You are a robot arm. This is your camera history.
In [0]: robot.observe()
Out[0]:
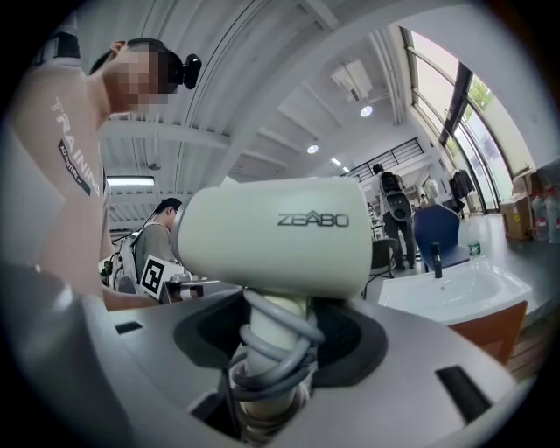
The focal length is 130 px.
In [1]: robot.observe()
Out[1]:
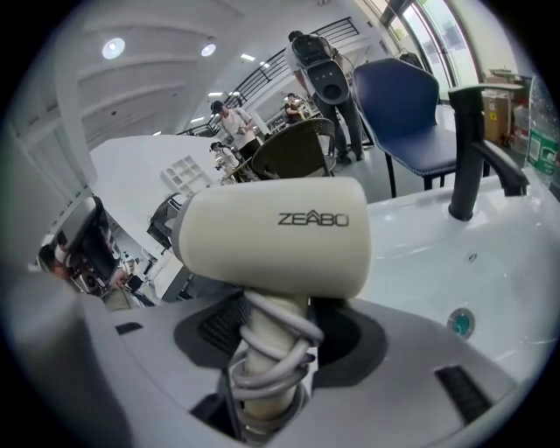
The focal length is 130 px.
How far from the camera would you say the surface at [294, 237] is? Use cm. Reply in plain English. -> 6 cm, roughly.
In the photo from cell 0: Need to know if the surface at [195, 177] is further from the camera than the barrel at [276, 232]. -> yep
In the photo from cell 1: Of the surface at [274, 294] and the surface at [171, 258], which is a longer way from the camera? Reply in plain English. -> That would be the surface at [171, 258].
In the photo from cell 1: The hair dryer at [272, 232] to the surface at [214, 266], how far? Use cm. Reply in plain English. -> About 4 cm, straight-line.
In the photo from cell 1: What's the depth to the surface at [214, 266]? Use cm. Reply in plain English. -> The camera is 7 cm from the surface at [214, 266].
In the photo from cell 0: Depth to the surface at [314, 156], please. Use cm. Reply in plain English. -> Somewhere near 674 cm.
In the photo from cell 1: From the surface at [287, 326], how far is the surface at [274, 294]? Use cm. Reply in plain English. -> The distance is about 2 cm.
